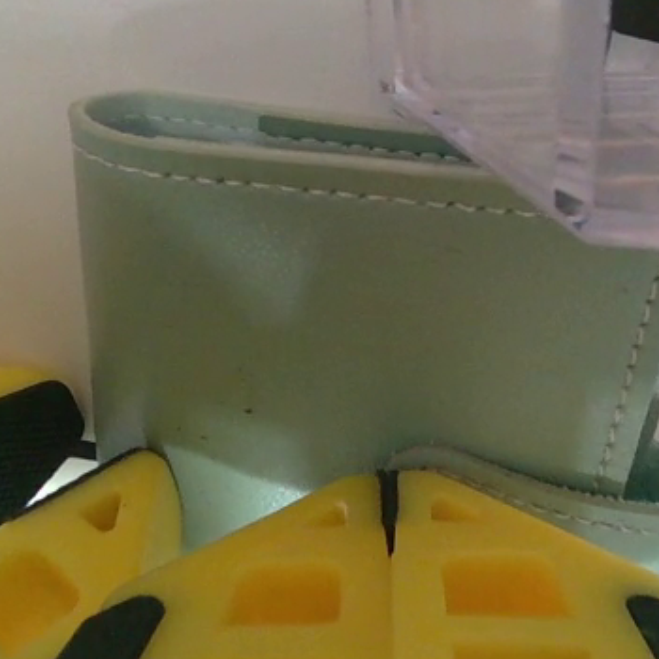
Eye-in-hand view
the sage-green bifold card holder located at (322,300) relative offset (hand frame): left by 0.3 inches, up by 1.1 inches and forward by 0.2 inches
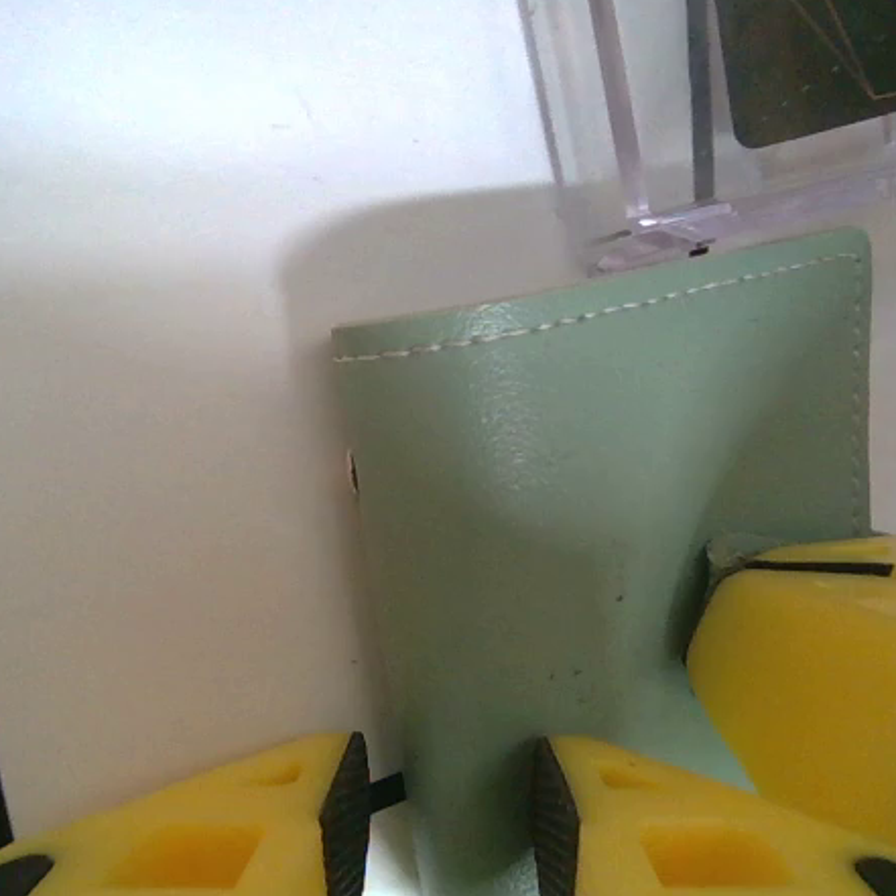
the sage-green leather bifold card holder located at (555,443) relative offset (hand frame): right by 0.4 inches, up by 1.5 inches and forward by 0.4 inches
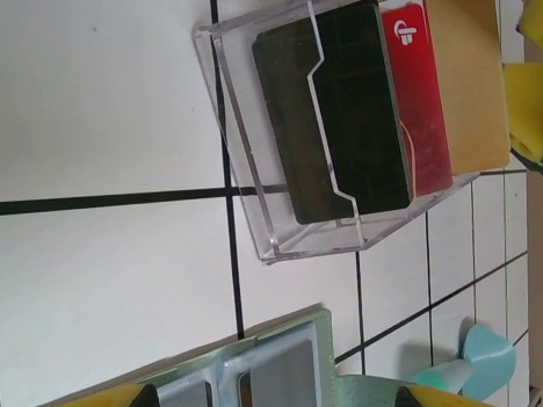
the thin credit card located at (403,13) relative offset (hand frame): right by 2.2 inches, up by 2.8 inches and forward by 5.9 inches
